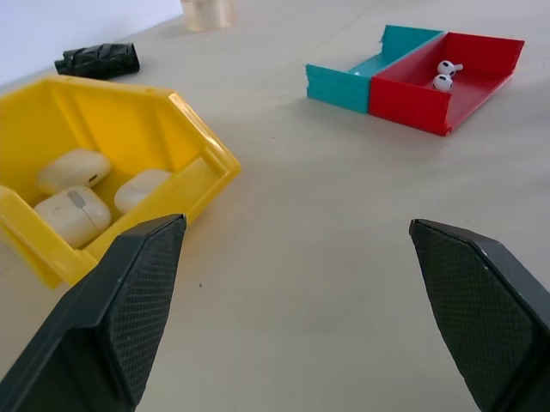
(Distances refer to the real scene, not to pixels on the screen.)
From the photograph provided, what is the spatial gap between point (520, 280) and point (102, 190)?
300 mm

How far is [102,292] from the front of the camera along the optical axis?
2.40 inches

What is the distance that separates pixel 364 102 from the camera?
0.33m

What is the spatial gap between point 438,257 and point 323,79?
12.04 inches

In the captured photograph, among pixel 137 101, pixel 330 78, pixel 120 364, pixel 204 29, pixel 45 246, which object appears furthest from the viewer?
pixel 204 29

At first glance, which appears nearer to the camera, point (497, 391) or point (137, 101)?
point (497, 391)

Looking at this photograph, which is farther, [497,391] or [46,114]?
[46,114]

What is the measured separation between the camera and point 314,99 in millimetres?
383

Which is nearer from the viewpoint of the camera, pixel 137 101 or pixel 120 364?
pixel 120 364

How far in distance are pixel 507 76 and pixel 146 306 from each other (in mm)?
428

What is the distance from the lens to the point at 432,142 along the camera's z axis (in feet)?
0.98

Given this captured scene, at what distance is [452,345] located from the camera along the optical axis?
78 millimetres

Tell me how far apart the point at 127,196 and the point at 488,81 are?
0.37m

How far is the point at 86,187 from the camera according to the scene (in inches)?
10.69

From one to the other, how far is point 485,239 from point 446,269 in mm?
11

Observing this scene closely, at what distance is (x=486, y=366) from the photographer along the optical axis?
0.07 meters

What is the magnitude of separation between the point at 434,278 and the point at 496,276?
0.02m

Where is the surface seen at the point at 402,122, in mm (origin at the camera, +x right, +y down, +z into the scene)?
(121, -81, 318)

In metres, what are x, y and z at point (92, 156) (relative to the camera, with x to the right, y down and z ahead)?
(-0.157, -0.044, 0.292)

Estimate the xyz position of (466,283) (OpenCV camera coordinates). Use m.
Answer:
(0.042, 0.017, 0.073)

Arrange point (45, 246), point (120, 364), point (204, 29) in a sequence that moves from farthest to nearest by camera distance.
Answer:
point (204, 29) → point (45, 246) → point (120, 364)

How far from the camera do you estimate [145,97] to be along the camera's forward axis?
0.782ft

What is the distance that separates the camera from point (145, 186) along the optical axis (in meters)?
0.25
